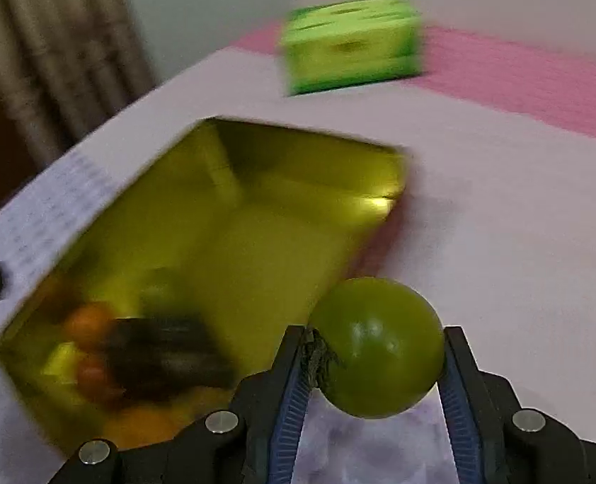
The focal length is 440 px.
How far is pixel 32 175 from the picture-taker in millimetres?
1062

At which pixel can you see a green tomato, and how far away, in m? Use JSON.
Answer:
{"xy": [380, 348], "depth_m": 0.097}

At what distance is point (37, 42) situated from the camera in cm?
87.1

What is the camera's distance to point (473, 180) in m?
0.278

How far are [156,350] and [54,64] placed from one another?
1039mm

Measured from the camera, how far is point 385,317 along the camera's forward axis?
0.100 meters

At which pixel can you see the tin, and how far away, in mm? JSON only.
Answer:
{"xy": [235, 199], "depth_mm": 319}

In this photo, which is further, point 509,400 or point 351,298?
point 351,298

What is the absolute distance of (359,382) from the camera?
0.098 meters

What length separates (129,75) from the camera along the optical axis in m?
1.104

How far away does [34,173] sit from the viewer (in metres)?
1.059

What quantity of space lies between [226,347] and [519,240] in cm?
18.1

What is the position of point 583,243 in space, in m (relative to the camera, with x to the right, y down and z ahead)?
(0.169, 0.003, 0.220)

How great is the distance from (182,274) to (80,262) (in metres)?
0.073

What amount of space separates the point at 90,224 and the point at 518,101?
1.155ft

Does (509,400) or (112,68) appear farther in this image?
(112,68)

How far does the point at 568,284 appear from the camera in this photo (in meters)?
0.207

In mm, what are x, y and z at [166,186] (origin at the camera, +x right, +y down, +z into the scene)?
(-100, -40, 317)

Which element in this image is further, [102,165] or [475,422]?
[102,165]
